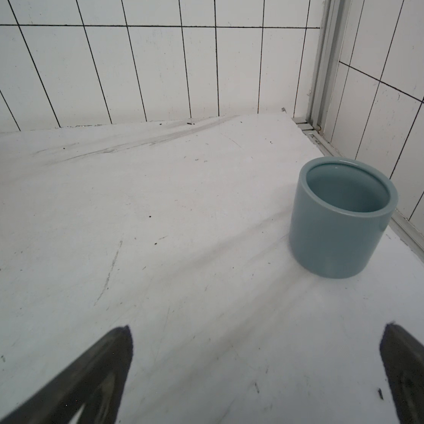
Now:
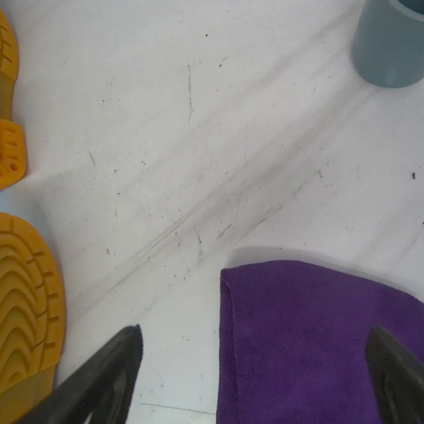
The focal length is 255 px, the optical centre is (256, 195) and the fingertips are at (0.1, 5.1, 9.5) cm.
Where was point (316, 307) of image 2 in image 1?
out of view
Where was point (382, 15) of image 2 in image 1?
[308, 209]
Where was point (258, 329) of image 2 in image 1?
out of view
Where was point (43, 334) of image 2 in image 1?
out of view
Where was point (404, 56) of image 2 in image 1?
[336, 245]
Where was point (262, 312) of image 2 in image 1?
out of view
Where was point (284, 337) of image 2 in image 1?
out of view
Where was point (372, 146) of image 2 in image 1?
[321, 346]
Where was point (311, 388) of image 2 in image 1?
out of view
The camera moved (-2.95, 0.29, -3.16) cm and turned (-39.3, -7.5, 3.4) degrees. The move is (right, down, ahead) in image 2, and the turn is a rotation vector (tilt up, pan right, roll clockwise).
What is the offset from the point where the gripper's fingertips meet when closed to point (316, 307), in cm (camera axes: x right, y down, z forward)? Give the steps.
In image 1: out of view, so can't triangulate
Depth ≈ 19.5 cm
Right of the camera ≈ 4.6 cm
Down from the camera ≈ 8.0 cm
From the fingertips = (right, down, depth) − fingertips = (4.6, 8.0, 19.5) − (0.1, 5.1, 9.5) = (4.5, 2.9, 10.0) cm
If I closed now, would that point be between the fingertips? no
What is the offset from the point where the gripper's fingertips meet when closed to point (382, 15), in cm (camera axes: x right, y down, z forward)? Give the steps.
In image 1: (308, 209)
Lens distortion: small
Corrected for the turn = (308, 209) rotated by (39.3, 7.5, -3.4) degrees = (358, -1)
Shift in x = 358 − 382 = -24 px
Pixels from centre = 358 − 256 = 102 px
Depth = (focal length × move right − pixels from centre × move ahead) / shift = (255 × (-2.95) − 102 × (-3.16)) / (-24) = (-752.25 − (-322.32)) / (-24) = -429.93 / (-24) = 17.9 cm
Right of the camera ≈ 8.8 cm
Down from the camera ≈ -11.8 cm
From the fingertips = (right, down, depth) − fingertips = (8.8, -11.8, 17.9) − (0.1, 5.1, 9.5) = (8.7, -16.9, 8.4) cm
If I closed now, would that point be between the fingertips? no
